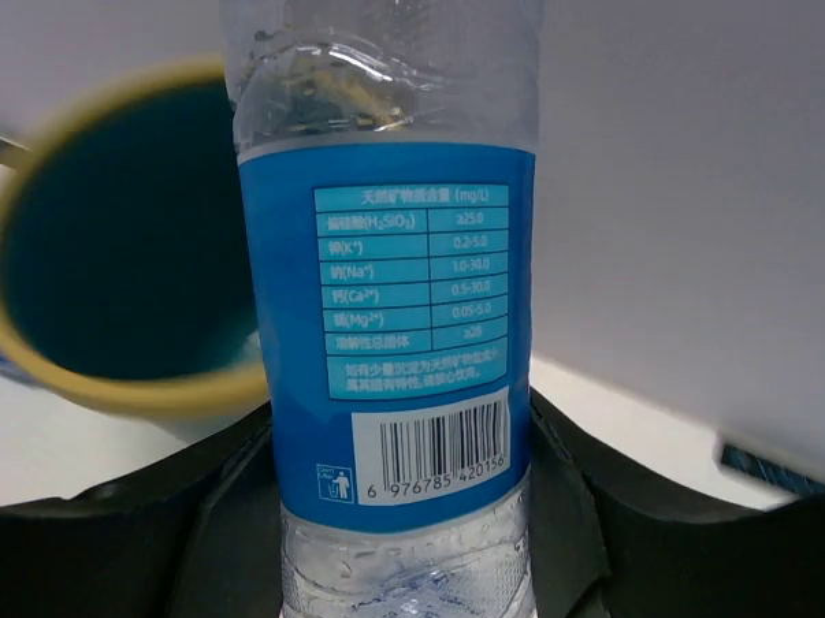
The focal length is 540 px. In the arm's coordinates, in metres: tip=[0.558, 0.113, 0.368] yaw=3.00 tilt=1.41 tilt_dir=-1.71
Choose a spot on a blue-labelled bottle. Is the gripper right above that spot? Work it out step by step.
Blue-labelled bottle: at (387, 112)
Where the gripper would land: (415, 395)
Gap right in the image ~ 0.000 m
Gap up in the image ~ 0.010 m
Image right, in the arm's axes = (cos(yaw), sin(yaw)) = (cos(3.00), sin(3.00)) = (-0.990, 0.141)
Image up, in the arm's axes = (-sin(yaw), cos(yaw)) = (-0.141, -0.990)
Move = gap right * image right + gap up * image up = 0.000 * (-0.990, 0.141) + 0.010 * (-0.141, -0.990) = (-0.001, -0.010) m
Goal = tip + move = (0.558, 0.113) + (-0.001, -0.010) = (0.557, 0.103) m
Distance to move = sqrt((-0.001)**2 + (-0.010)**2) = 0.010 m
Lined up (within 0.02 m)? 0.010 < 0.02, so yes
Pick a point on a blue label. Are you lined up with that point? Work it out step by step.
Blue label: at (390, 253)
Where the gripper would land: (415, 395)
Gap right in the image ~ 0.000 m
Gap up in the image ~ -0.008 m, ignoring height (the point only appears above the landing spot because of the viewpoint)
Image right, in the arm's axes = (cos(yaw), sin(yaw)) = (cos(3.00), sin(3.00)) = (-0.990, 0.141)
Image up, in the arm's axes = (-sin(yaw), cos(yaw)) = (-0.141, -0.990)
Move = gap right * image right + gap up * image up = 0.000 * (-0.990, 0.141) + (-0.008) * (-0.141, -0.990) = (0.001, 0.008) m
Goal = tip + move = (0.558, 0.113) + (0.001, 0.008) = (0.559, 0.121) m
Distance to move = sqrt(0.001**2 + 0.008**2) = 0.008 m
Lined up (within 0.02 m)? 0.008 < 0.02, so yes
